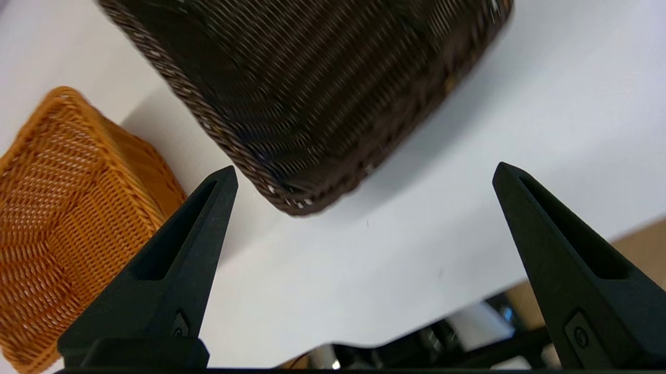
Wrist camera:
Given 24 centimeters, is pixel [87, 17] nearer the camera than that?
No.
